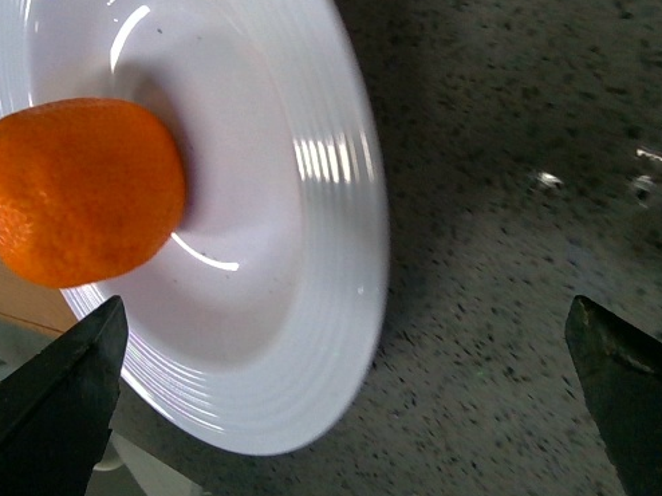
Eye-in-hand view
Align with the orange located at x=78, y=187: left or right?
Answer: Left
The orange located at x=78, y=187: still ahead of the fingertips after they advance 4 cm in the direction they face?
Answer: Yep
